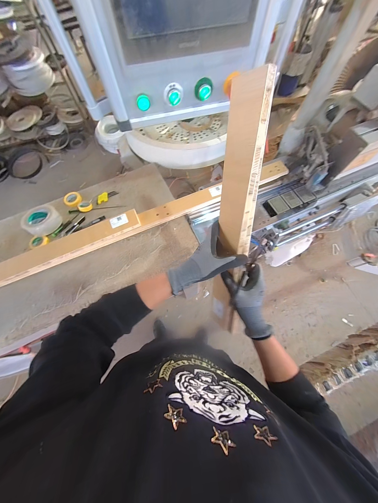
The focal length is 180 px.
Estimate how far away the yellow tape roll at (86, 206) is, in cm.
72.6
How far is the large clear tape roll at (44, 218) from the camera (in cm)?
69.6
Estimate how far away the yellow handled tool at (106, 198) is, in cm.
76.4
